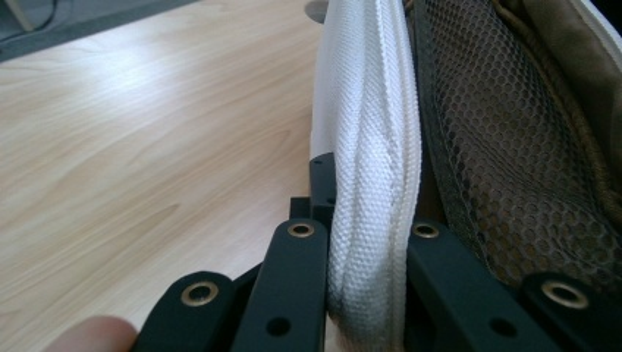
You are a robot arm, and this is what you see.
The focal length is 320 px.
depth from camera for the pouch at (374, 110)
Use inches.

Around 3.4 inches.

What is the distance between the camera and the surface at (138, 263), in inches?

Around 7.1 inches.

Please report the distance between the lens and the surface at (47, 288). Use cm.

Around 16.8 centimeters.

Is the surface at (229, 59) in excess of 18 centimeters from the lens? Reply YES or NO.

YES.

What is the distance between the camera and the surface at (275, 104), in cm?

Around 26.2 centimeters.

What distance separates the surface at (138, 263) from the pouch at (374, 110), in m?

Around 0.164 meters.

